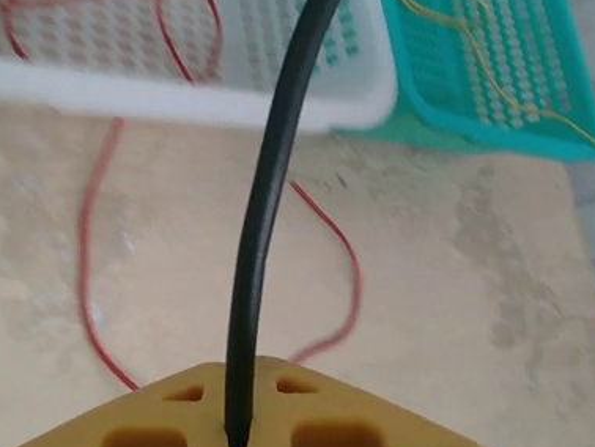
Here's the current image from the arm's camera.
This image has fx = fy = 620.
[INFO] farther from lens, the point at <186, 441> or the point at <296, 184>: point at <296, 184>
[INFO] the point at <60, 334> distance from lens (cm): 29.8
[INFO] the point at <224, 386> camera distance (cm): 7.7
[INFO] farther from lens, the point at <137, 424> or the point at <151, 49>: point at <151, 49>
